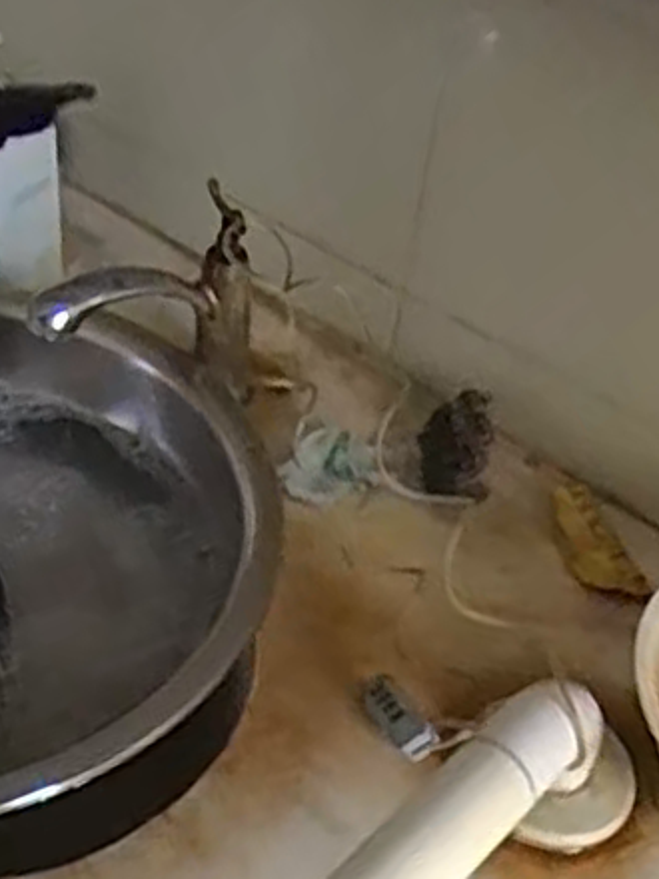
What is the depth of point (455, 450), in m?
0.671
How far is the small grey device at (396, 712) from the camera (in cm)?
56.5
